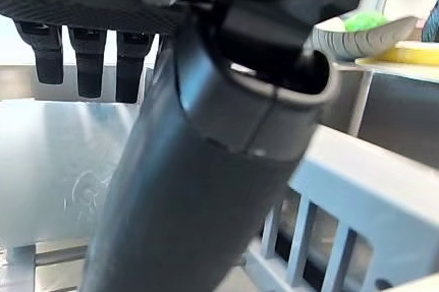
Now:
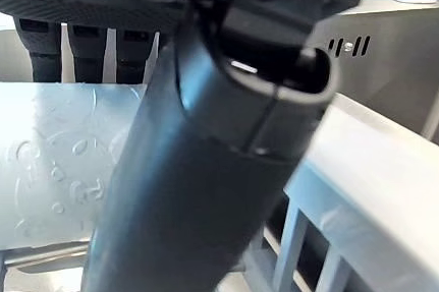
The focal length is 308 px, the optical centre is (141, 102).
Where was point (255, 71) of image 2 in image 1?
on the gripper
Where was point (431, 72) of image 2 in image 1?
[348, 118]
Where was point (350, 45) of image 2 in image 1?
hidden
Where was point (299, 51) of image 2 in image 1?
on the gripper
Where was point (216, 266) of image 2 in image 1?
on the gripper
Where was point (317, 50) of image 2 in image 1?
on the gripper
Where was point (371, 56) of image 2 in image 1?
hidden
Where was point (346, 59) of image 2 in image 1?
hidden
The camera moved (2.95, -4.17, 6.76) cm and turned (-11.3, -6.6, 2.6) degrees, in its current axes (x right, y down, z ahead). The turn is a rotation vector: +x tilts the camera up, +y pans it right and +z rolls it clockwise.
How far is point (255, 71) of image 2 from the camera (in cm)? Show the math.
Match in image 1: it moves with the camera, so can't triangulate
Depth ≈ 5.6 cm
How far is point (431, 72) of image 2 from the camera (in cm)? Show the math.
Match in image 1: (348, 118)
Lens distortion: small
Without the rotation = (348, 118) rotated by (11.3, 6.6, -2.6) degrees = (407, 44)
Disparity in y = 44 − 72 = -28 px
Pixels from centre = 44 − 102 = -58 px
Depth = (focal length × move down − pixels from centre × move ahead) ÷ disparity = (308 × (-4.17) − (-58) × 6.76) ÷ (-28) = (-1284.36 − (-392.08)) ÷ (-28) = -892.28 ÷ (-28) = 31.9 cm
